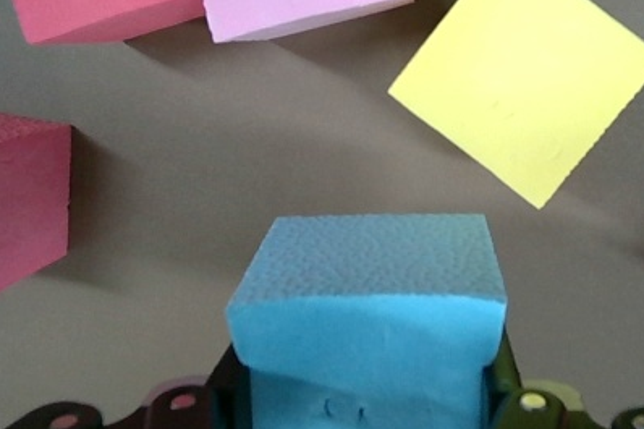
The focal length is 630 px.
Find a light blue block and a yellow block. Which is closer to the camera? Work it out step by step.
Light blue block: at (366, 319), depth ≈ 12.6 cm
Yellow block: at (528, 70), depth ≈ 19.3 cm
Depths: 12.6 < 19.3
Closer: light blue block
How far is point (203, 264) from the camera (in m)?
0.275
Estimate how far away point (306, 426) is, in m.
0.131
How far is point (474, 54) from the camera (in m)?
0.193
